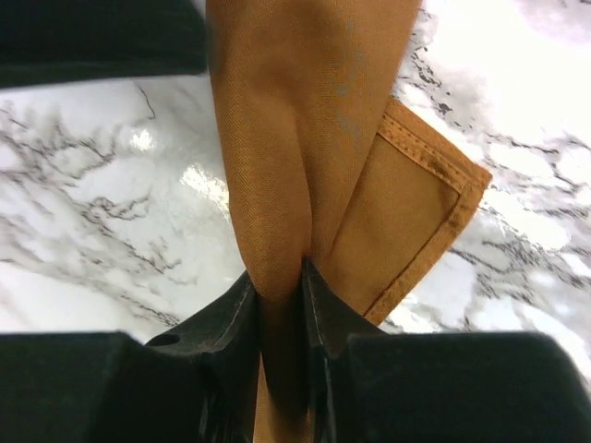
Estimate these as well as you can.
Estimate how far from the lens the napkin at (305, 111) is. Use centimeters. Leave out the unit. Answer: 12.8
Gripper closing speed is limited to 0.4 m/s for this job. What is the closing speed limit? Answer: 0.4 m/s
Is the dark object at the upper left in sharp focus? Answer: No, the dark object at the upper left is blurry.
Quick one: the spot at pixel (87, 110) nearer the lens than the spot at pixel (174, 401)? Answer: No
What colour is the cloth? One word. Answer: Brown
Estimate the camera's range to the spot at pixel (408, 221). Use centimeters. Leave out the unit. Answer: 14.3
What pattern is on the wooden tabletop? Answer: The surface isn't wooden; it's white with grey marble-like veins.
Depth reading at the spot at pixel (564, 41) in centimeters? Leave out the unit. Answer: 12.3
